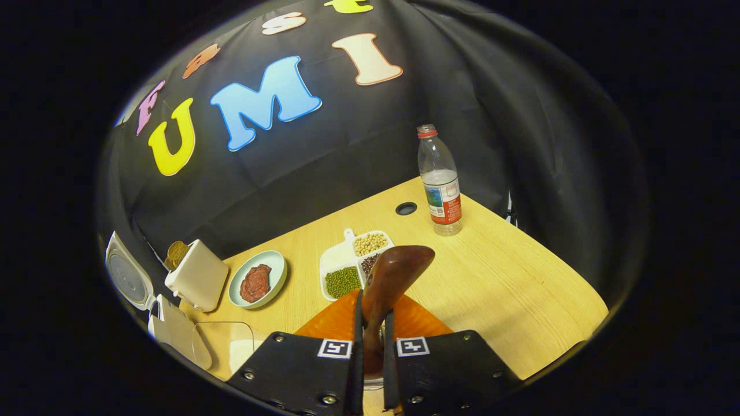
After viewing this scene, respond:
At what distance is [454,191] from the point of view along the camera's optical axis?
0.865 ft

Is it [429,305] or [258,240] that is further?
[258,240]

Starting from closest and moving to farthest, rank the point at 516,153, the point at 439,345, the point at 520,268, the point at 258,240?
1. the point at 439,345
2. the point at 520,268
3. the point at 516,153
4. the point at 258,240

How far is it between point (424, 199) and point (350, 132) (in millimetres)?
309

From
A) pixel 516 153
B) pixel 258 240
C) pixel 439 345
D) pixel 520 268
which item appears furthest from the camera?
pixel 258 240

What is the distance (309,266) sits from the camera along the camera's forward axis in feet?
1.236

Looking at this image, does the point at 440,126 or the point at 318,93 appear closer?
the point at 318,93

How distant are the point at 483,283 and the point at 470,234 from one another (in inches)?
4.54

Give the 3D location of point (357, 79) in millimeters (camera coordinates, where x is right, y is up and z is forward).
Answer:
(-42, 454, 422)

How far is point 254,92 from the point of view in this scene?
372 millimetres

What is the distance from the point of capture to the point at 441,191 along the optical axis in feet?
0.867

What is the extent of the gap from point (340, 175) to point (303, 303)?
42.0cm

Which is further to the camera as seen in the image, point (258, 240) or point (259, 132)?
point (258, 240)

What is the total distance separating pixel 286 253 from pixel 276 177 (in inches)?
10.72

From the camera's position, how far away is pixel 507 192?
1.778ft

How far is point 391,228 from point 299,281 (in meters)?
0.237

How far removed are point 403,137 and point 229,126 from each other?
583 mm

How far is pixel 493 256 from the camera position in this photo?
23.3cm

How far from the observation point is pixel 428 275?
258mm

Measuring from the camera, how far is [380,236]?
0.372m

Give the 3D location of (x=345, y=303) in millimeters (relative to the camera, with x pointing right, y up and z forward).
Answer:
(-18, -70, 110)

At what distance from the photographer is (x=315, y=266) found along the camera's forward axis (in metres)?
0.371

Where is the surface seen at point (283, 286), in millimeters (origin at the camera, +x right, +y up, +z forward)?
(-192, -186, 341)
